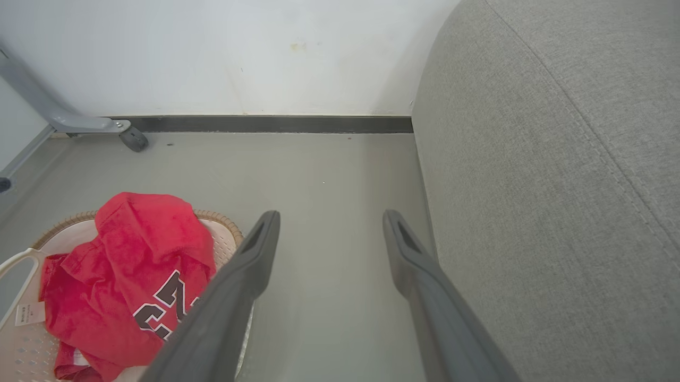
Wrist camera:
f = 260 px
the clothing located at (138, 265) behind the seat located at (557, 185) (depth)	17.5 centimetres
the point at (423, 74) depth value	46.0 centimetres
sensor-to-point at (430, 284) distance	7.5 centimetres
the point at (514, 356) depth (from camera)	18.2 centimetres
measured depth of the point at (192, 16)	44.5 centimetres
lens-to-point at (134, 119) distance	62.7 centimetres
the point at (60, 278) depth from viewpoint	33.0 centimetres
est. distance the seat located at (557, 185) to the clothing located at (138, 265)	46.2 centimetres
